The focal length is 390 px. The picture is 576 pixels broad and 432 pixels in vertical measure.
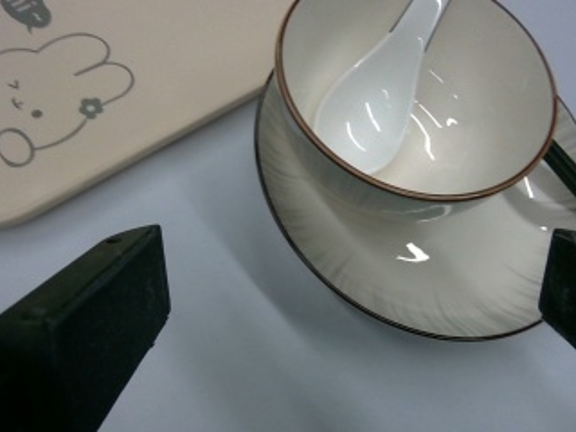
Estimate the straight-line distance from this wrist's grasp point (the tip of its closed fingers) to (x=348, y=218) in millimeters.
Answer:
82

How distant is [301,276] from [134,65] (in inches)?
5.60

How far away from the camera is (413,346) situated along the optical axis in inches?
7.17

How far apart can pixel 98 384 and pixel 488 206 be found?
0.660 ft

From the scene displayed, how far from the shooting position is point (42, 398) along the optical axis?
59mm

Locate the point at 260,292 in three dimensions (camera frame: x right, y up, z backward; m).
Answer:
(-0.012, -0.035, -0.182)

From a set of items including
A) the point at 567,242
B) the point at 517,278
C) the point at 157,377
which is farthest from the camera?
the point at 517,278

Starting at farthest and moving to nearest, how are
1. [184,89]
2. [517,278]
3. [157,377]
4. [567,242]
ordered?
[184,89] → [517,278] → [157,377] → [567,242]

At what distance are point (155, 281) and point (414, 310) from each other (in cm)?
12.2

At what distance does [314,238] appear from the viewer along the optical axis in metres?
0.18

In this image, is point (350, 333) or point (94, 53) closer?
point (350, 333)

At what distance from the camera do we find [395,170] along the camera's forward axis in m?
0.19

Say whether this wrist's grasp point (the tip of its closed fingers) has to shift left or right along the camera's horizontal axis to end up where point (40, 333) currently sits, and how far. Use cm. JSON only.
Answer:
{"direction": "left", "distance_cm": 5.3}

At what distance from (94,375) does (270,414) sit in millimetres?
116

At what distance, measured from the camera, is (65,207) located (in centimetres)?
18.5

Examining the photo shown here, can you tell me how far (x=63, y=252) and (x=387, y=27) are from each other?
17.8 centimetres

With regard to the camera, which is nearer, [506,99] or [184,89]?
[506,99]

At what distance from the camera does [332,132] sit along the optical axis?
0.18 m

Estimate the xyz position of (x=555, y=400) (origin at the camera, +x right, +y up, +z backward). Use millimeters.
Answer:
(132, -91, -181)

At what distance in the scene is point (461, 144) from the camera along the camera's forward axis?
0.636ft

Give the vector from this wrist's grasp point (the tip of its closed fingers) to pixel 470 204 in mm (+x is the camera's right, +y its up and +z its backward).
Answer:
(48, 11, -25)

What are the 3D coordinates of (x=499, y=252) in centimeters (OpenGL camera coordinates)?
(11.1, -1.9, -19.6)

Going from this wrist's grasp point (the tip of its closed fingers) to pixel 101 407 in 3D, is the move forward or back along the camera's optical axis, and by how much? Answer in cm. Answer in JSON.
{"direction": "back", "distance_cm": 4.2}

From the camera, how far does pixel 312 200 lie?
18.8 centimetres

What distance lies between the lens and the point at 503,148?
6.62 inches

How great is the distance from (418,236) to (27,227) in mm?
181

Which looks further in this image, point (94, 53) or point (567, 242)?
point (94, 53)
